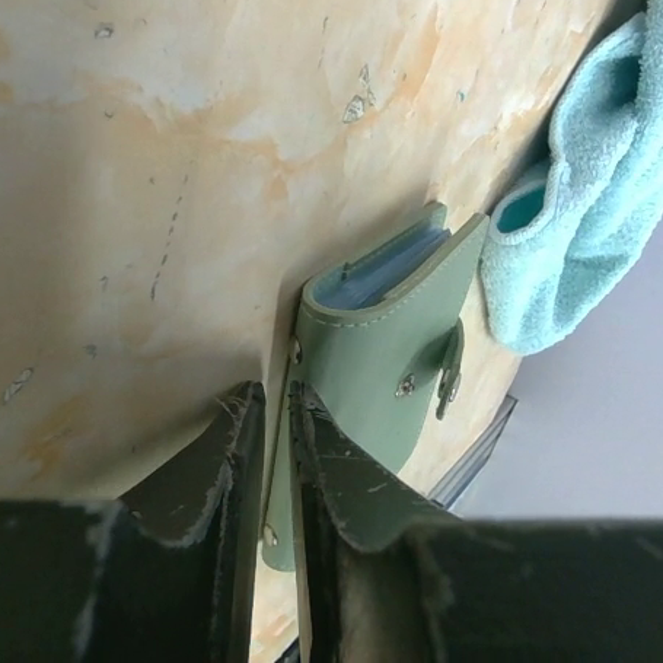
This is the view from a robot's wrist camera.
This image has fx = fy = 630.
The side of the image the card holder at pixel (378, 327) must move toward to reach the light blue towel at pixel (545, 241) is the right.
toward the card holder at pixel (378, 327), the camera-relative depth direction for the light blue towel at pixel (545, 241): closer
